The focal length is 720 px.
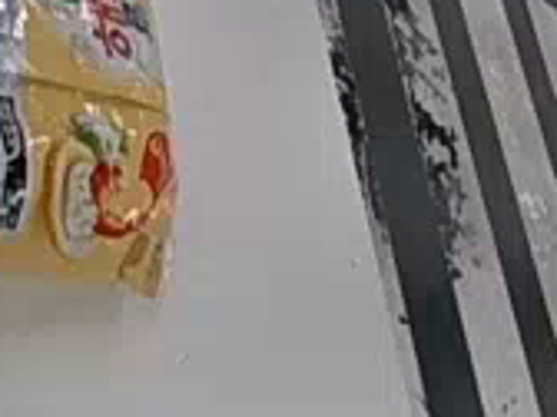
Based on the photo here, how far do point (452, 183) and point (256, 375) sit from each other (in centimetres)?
225.0

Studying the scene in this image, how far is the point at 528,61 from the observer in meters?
3.701

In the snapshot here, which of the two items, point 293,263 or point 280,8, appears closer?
point 293,263

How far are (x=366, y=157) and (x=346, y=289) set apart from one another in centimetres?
167.8

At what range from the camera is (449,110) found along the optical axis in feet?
9.064

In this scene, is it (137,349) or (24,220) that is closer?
(24,220)

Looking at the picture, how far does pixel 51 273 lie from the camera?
295mm

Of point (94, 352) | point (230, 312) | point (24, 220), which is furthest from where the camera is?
point (230, 312)

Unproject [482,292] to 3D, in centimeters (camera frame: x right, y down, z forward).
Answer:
(66.5, 27.7, 251.9)

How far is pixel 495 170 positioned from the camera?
293.2cm

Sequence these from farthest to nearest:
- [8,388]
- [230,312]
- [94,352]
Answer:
1. [230,312]
2. [94,352]
3. [8,388]

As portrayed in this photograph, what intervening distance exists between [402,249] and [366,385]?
170.4 centimetres

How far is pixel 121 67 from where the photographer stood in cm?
32.1

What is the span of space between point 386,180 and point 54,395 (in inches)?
77.10

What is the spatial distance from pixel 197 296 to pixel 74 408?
102 millimetres

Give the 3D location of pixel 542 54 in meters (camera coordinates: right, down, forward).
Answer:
(1.372, -0.820, 3.947)

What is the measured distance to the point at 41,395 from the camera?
31.6 centimetres

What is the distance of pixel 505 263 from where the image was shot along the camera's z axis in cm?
274.3

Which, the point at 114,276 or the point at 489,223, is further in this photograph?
the point at 489,223

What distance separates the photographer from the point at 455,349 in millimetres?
2269

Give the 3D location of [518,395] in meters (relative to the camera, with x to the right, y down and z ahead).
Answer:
(0.774, 0.610, 2.516)

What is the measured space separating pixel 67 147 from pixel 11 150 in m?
0.028

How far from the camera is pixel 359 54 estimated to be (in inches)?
92.05
